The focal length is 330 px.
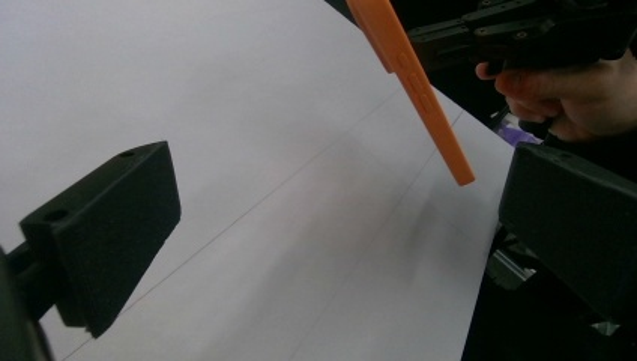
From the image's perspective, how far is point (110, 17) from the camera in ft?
1.05

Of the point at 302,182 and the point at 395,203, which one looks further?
the point at 395,203

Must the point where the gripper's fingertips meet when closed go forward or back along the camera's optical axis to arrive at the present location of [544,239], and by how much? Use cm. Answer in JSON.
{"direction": "back", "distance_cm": 3.1}

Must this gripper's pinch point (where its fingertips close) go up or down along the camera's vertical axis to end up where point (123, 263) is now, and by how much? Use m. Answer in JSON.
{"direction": "down", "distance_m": 0.022}

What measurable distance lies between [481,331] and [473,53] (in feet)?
0.75

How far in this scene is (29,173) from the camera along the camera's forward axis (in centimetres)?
20.7

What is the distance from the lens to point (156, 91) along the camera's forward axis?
290mm

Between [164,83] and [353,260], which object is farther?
[164,83]

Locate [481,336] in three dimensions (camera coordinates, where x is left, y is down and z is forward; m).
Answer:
(-0.140, 0.133, 0.278)

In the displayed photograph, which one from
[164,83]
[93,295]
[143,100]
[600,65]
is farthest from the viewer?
[164,83]

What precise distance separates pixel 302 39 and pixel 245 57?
0.364 ft

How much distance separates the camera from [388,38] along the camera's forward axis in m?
0.15

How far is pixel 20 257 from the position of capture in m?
0.05

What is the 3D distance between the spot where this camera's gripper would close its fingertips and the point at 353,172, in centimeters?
22.7

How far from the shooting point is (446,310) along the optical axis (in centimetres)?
27.8

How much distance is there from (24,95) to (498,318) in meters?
0.43

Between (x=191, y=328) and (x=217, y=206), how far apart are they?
0.09 meters

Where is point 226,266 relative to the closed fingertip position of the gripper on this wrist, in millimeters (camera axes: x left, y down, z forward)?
(68, 64, 116)

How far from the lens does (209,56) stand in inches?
13.70

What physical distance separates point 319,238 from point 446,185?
0.20 meters

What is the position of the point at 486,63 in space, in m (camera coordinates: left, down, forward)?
(-0.128, -0.089, 0.248)

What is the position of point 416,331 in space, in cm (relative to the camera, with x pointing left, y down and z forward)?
(-7.7, 11.8, 25.4)

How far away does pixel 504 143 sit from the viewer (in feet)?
1.66

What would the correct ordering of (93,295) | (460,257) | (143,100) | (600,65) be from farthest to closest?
(460,257) > (143,100) > (600,65) > (93,295)

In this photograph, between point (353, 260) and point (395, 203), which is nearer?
point (353, 260)

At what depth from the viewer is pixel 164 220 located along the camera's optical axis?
0.272 ft

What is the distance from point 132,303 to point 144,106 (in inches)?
6.48
